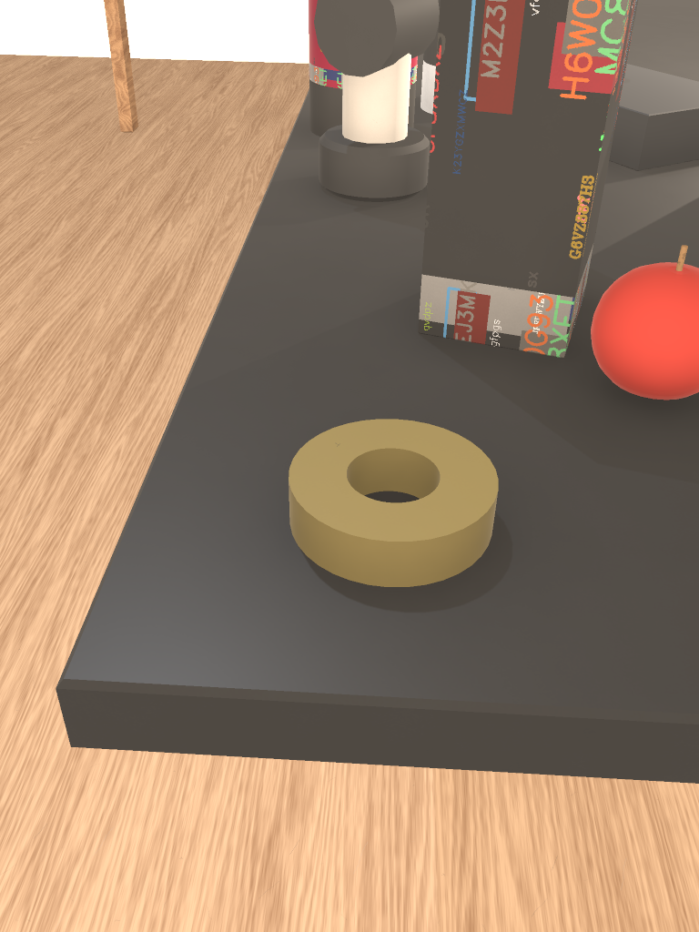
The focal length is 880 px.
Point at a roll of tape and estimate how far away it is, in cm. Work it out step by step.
Position in the image: (392, 530)
Edge pixels: (289, 502), (495, 502)
Span in the image = 495 - 289 = 206 px
True span ≈ 6.8 cm
Depth = focal length · true span / span in the image = 880 · 6.8 / 206 = 29.0 cm
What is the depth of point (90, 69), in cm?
446.0
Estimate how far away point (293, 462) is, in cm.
30.4
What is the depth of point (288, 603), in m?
0.274
